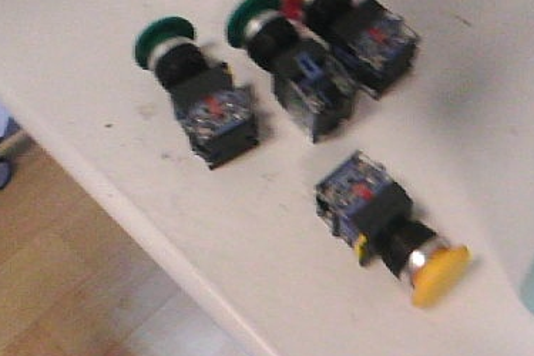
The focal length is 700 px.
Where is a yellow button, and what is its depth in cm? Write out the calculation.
Location: (445, 267)
Edges: (412, 303), (464, 246)
Apparent size = √((464 - 412)² + (303 - 246)²) = 77 px
Physical size ≈ 3.8 cm
Distance = focal length × physical size / apparent size = 700 × 3.8 / 77 = 34.5 cm
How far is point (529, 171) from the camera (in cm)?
39.5
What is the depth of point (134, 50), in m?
0.390
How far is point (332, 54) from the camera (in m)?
0.380
